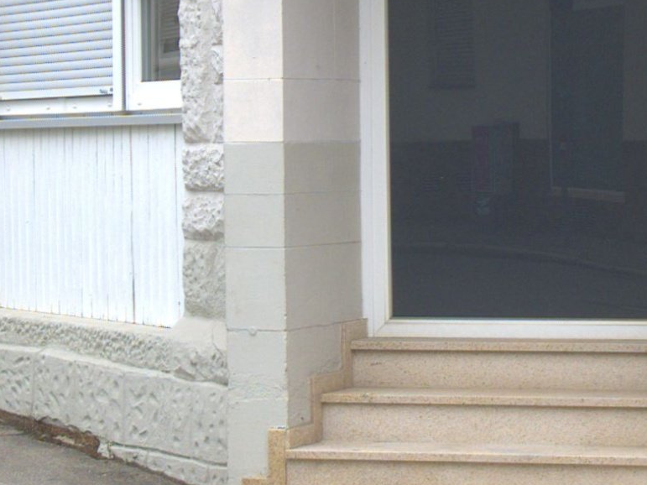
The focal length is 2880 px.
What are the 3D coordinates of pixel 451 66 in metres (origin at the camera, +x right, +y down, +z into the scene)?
(0.49, -0.67, 11.01)

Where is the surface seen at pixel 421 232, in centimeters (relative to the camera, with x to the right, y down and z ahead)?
(37, -4, 1106)

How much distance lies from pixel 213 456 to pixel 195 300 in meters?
0.83

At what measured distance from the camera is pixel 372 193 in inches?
430

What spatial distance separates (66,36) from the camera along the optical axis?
13033mm

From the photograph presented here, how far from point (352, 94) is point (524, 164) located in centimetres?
71

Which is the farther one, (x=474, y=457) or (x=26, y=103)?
(x=26, y=103)

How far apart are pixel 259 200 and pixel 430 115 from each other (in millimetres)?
863

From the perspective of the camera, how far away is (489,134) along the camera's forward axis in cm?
1097

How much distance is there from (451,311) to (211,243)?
1039 millimetres

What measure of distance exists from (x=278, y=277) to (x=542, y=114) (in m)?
1.23

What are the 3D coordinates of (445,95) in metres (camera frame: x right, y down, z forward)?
(0.46, -0.56, 11.01)

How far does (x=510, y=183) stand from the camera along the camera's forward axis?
10.9m

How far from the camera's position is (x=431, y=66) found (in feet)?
36.1

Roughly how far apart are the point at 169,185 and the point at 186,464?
1258mm

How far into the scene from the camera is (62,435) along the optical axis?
12570mm

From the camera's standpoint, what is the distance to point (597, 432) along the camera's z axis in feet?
34.5

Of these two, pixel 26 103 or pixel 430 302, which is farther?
pixel 26 103

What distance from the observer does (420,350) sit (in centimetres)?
1107

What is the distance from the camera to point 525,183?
1094 cm
